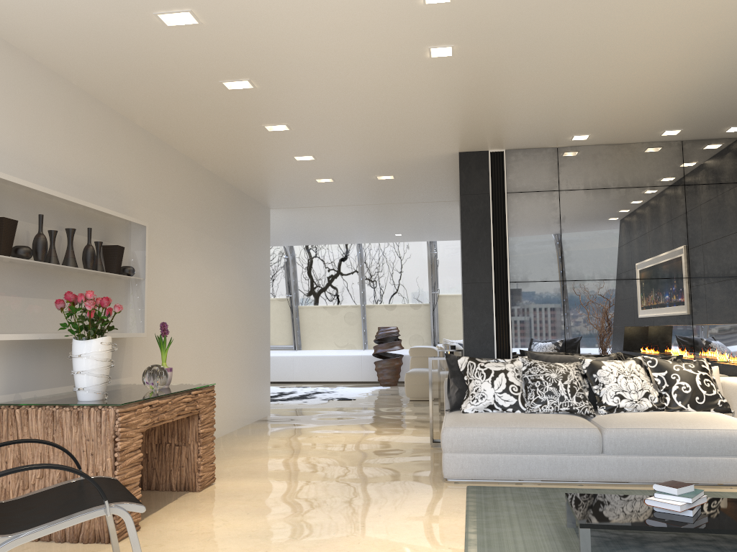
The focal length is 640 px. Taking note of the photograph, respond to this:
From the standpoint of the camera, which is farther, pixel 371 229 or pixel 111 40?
pixel 371 229

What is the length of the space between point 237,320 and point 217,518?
3.90 m

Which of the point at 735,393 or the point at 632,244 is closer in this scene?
the point at 735,393

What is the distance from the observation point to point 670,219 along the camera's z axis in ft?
19.7

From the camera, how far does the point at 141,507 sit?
2.65m

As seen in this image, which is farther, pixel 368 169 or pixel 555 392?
pixel 368 169

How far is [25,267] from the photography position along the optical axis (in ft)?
12.1

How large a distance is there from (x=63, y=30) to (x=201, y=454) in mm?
2919

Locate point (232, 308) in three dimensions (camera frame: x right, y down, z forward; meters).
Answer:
(-1.60, 0.39, 7.52)

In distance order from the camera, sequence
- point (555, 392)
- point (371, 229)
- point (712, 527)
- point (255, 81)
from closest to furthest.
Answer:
point (712, 527) < point (255, 81) < point (555, 392) < point (371, 229)

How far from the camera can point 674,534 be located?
347 cm

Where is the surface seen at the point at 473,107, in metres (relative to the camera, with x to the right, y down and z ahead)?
(0.84, -1.34, 5.08)

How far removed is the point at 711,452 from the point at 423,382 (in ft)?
19.8

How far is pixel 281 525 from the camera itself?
12.3ft

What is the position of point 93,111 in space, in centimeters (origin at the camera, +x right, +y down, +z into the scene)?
(-204, -122, 473)

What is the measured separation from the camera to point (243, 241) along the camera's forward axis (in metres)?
7.95

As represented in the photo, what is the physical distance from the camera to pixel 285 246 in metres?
13.7

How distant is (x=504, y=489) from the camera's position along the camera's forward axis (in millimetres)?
4507

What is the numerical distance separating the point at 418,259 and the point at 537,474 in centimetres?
947

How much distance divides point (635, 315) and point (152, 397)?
4.37 m

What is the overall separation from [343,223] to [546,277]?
4.85 meters

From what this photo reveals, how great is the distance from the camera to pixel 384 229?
1112cm

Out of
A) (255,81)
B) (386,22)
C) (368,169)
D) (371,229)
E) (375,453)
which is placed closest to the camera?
(386,22)
